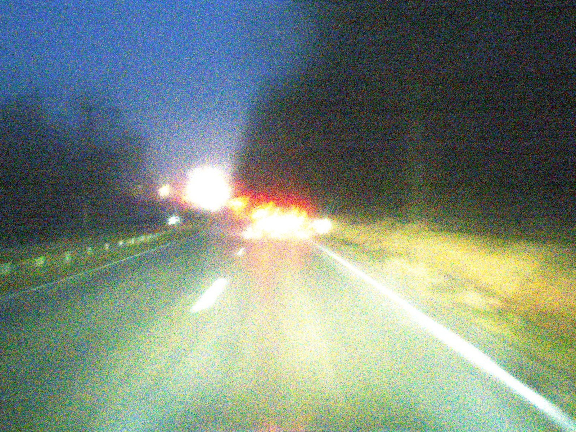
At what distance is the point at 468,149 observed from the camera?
20788mm

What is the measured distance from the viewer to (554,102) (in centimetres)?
1502

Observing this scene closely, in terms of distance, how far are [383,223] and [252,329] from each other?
25.4m

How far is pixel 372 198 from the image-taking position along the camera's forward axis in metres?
43.5

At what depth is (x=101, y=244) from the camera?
20.9 m

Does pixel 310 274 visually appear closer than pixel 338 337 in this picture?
No

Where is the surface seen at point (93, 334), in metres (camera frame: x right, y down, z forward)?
(-2.48, 1.44, 7.48)

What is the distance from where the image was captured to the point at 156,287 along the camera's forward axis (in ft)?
40.1

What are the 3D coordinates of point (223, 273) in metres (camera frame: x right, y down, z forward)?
(-1.54, 1.32, 13.91)

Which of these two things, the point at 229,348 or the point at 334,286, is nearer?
the point at 229,348

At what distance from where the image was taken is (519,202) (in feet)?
54.4

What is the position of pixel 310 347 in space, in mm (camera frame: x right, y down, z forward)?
(261, 1459, 6759)

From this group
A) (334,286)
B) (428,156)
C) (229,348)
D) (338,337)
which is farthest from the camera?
(428,156)

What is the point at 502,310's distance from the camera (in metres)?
8.29

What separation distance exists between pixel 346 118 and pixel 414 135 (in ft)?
20.6

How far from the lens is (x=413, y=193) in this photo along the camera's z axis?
2409 cm

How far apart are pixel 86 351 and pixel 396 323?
4070 millimetres

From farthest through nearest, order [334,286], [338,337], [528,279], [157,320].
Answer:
1. [334,286]
2. [528,279]
3. [157,320]
4. [338,337]

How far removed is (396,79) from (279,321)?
17944 millimetres

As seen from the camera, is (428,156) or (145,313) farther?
(428,156)

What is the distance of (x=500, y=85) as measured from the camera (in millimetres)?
17195

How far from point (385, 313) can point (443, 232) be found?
1055 centimetres

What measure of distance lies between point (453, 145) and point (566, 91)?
346 inches
